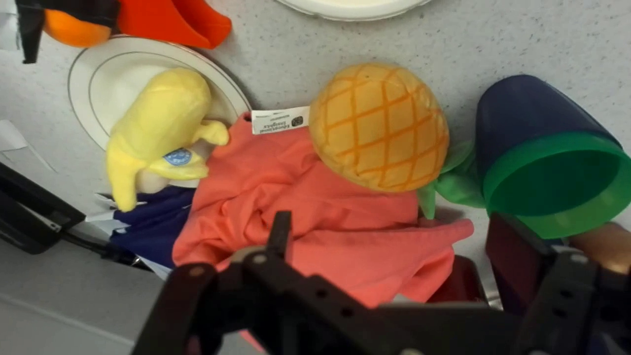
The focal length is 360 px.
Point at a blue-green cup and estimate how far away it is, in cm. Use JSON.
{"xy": [535, 114], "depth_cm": 21.7}
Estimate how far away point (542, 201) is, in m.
0.250
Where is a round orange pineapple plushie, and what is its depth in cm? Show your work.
Location: (379, 128)
Endpoints: (315, 99), (446, 154)
Span in pixels = sqrt((446 - 315)^2 + (154 - 99)^2) = 142 px
Real span ≈ 9.4 cm
Distance from the camera = focal length * real span / span in pixels = 360 * 9.4 / 142 = 23.8 cm
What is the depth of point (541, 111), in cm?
21.8
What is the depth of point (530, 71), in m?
0.258
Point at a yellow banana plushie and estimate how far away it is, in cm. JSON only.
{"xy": [162, 118], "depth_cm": 24.9}
